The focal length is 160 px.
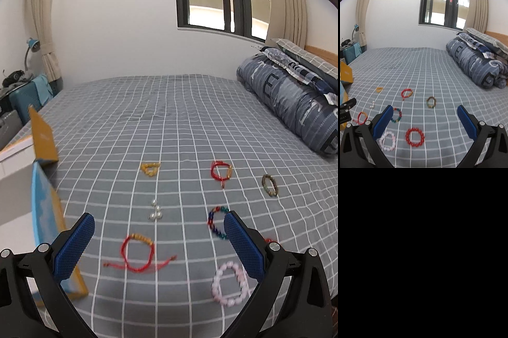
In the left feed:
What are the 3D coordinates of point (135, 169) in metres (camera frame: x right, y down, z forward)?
(-0.084, 0.000, 0.395)

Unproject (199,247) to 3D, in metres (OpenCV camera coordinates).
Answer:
(0.054, 0.134, 0.249)

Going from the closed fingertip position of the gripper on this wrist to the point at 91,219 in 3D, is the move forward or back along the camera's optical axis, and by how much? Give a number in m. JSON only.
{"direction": "back", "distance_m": 0.028}

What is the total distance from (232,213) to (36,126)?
0.40 m

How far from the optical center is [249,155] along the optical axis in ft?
1.47

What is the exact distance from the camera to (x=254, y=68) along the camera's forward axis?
78.6cm

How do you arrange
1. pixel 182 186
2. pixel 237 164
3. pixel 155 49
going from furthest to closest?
pixel 155 49 > pixel 237 164 > pixel 182 186

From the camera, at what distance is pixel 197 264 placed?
225 mm

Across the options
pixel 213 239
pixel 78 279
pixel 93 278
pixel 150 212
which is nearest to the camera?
pixel 78 279

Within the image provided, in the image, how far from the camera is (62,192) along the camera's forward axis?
322mm

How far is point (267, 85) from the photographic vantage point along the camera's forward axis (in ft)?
2.28

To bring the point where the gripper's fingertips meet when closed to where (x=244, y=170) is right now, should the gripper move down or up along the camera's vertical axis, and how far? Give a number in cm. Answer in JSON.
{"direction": "up", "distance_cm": 3.4}

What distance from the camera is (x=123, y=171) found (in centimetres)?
38.8

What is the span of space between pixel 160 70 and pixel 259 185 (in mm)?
1044

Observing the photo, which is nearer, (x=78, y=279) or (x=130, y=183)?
(x=78, y=279)

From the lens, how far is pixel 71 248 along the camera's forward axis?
68 mm

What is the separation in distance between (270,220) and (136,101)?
2.628 feet

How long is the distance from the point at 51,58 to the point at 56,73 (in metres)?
0.15

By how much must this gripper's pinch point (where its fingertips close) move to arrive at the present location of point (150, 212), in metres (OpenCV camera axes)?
(-0.027, 0.047, 0.170)

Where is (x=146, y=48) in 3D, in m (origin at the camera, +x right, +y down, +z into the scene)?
(-0.148, -0.854, 0.893)

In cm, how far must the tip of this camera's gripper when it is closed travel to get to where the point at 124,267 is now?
16.5

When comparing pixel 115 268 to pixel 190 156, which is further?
pixel 190 156

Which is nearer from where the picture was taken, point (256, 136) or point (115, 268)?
point (115, 268)

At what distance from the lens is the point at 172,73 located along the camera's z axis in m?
1.03

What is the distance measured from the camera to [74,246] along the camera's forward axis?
0.235ft

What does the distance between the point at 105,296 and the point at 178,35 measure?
1.31 meters

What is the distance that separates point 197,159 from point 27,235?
18.40 inches
